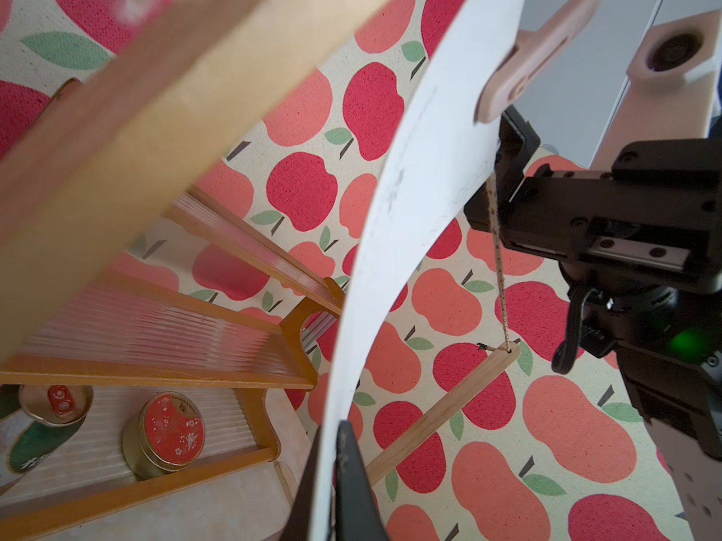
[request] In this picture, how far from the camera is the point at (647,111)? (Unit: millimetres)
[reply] about 189 millimetres
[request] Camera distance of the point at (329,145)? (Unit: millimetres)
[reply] about 567 millimetres
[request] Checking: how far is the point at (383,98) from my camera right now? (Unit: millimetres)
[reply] about 589 millimetres
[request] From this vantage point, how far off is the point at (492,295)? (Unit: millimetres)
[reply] about 793 millimetres
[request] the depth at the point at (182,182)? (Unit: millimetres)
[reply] about 44 millimetres
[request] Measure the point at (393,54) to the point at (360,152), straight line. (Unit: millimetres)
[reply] about 168 millimetres
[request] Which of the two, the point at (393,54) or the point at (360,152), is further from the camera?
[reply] the point at (360,152)
